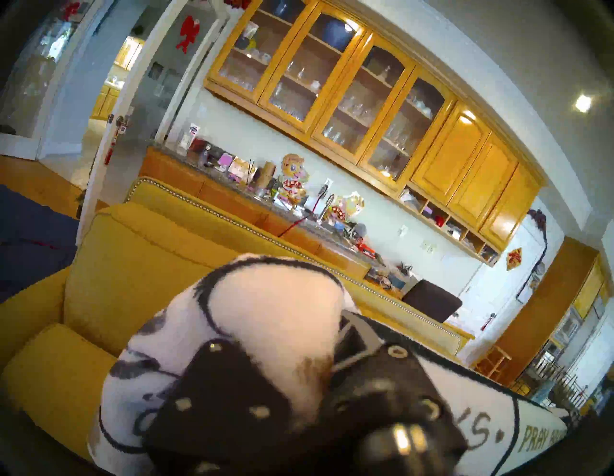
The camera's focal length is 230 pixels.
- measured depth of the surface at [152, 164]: 1.3 m
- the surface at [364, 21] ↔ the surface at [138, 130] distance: 1.9 m
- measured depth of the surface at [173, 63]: 1.4 m
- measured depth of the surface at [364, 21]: 1.4 m
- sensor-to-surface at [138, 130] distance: 1.6 m
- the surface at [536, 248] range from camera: 2.5 m
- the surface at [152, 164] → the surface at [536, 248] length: 4.1 m
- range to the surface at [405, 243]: 2.3 m
